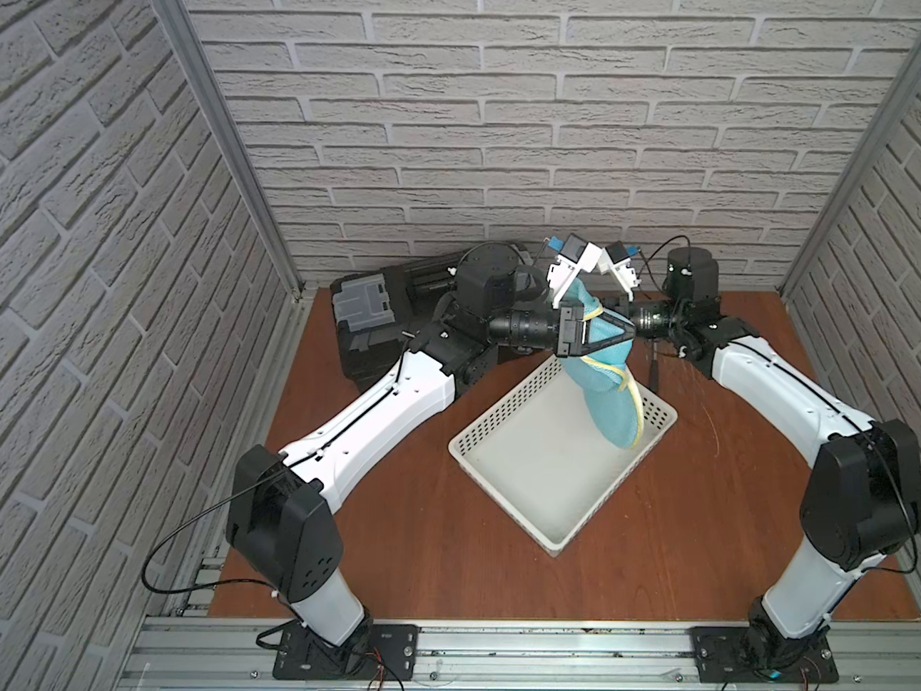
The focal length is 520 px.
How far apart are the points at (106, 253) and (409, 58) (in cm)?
54.3
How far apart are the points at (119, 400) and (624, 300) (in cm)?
71.3
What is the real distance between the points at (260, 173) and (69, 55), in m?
0.41
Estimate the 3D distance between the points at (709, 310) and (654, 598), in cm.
46.2
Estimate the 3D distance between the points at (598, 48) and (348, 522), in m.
0.90
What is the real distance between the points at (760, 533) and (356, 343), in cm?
76.5
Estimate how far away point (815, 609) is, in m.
0.59
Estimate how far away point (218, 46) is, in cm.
85.2
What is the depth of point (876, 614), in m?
0.80
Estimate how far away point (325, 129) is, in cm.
96.6
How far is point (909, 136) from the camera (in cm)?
89.4
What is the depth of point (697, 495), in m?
0.92
